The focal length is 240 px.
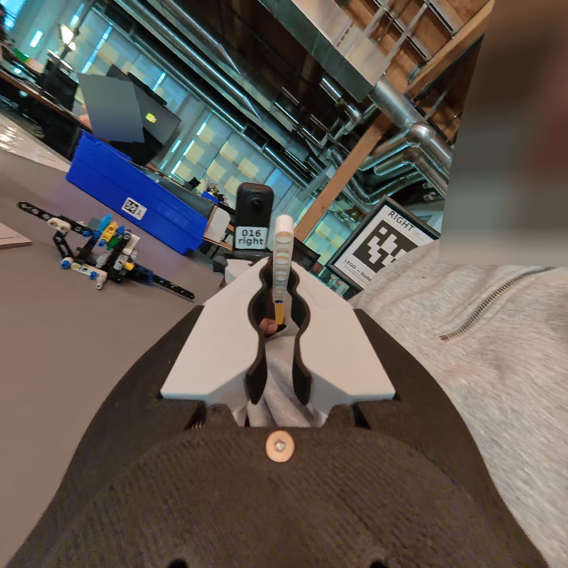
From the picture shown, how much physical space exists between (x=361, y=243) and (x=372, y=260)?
0.07 m

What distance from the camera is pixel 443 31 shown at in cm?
229.1

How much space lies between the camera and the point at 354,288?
0.81 m

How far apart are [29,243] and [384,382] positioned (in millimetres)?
332

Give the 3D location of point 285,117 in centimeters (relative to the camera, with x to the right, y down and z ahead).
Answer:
(2.9, -298.6, 426.8)

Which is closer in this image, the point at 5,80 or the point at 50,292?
the point at 50,292

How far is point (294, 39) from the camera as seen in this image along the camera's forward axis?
10.314 ft

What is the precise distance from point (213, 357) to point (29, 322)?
0.587 ft

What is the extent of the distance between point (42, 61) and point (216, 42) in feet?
11.06

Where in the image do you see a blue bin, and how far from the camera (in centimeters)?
(132,196), 50.2 centimeters

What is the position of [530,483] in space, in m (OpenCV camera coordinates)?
(0.132, 0.107, 0.128)

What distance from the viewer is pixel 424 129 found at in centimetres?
217.8

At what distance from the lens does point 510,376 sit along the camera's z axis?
16.6 cm

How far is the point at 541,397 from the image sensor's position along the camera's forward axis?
0.490ft

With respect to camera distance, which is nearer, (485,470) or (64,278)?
(485,470)

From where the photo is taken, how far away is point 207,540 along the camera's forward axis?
39mm

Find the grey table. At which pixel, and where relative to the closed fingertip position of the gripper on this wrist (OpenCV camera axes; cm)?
(61, 338), offset (-15.9, 5.3, 1.8)

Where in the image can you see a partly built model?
[101,255]

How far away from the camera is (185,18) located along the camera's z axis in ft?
12.14

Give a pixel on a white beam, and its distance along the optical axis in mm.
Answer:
(282, 245), 101 mm

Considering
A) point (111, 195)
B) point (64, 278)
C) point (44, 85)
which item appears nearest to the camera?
point (64, 278)
